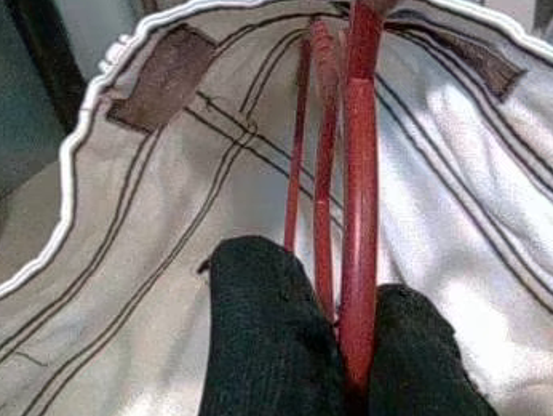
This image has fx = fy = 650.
Tell me how far into the scene pixel (149, 24) sits, measured from the camera. Answer in cm. Leave out the unit.
13.5
how much deeper in the frame is pixel (536, 295) than pixel (314, 405)
Answer in cm. Leave out the unit.
9.5
Compute the depth of pixel (123, 88) in camera coordinates. Answer in cm. Leave out the unit.
14.2
Along the viewing direction, how far away is pixel (243, 296)? Answer in cm. Leave out the unit.
7.6
dist pixel (401, 317) to pixel (294, 392)? Answer in cm. Leave out the unit.
1.9
